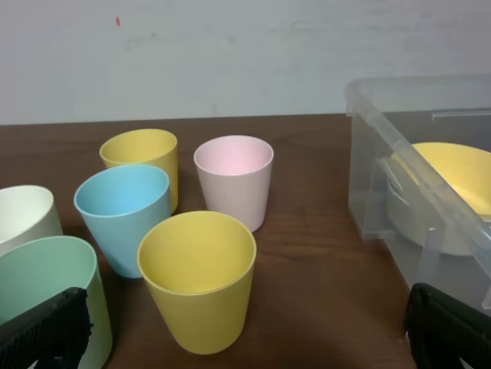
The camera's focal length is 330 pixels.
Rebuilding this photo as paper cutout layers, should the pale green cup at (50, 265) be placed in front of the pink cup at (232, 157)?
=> yes
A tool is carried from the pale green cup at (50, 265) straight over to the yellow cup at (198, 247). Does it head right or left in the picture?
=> right
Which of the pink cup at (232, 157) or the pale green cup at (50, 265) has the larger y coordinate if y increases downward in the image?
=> the pale green cup
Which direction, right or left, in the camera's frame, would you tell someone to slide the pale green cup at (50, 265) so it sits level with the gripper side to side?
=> right
